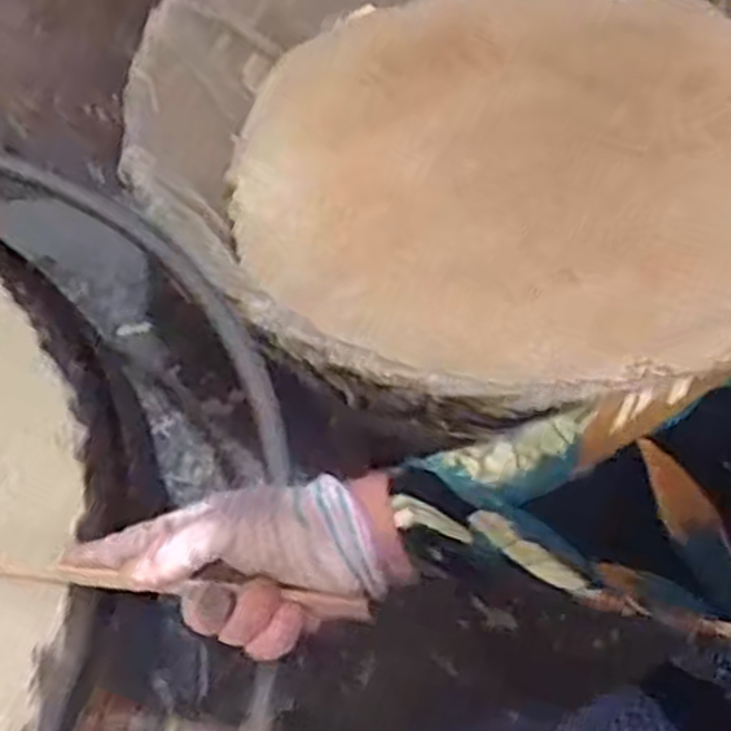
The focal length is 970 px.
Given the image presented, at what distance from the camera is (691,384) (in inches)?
16.74

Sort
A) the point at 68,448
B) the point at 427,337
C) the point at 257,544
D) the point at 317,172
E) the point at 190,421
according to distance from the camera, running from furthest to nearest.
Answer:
the point at 190,421 > the point at 317,172 > the point at 427,337 > the point at 68,448 > the point at 257,544

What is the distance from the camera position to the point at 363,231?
0.95 metres

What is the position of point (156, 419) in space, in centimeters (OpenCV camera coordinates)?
(-26.8, 7.1, 126.9)

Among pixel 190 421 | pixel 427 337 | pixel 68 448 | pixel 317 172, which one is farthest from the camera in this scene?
pixel 190 421

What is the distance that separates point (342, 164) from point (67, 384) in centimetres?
45.4

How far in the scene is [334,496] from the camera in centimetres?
47.2

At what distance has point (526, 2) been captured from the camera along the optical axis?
42.51 inches

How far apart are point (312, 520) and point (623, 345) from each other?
41.8 cm

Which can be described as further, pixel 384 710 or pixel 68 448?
pixel 384 710

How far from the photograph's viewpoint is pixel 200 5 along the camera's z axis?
3.280ft

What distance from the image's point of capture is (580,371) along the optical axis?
2.623ft

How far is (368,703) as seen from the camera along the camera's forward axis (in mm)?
1026

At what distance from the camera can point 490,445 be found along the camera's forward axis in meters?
0.46

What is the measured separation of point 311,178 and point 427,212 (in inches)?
4.90

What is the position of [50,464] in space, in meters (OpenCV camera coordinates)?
(-0.191, 0.061, 0.603)

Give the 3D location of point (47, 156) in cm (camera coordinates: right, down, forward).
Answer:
(-44.9, -29.4, 141.9)

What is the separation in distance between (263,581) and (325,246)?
50.4 cm

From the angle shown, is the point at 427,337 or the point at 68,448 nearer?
the point at 68,448

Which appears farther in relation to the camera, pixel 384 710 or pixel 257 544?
pixel 384 710

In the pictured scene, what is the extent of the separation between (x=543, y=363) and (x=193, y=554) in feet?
1.40

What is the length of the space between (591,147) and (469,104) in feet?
0.50

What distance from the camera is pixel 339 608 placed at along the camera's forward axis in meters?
0.48
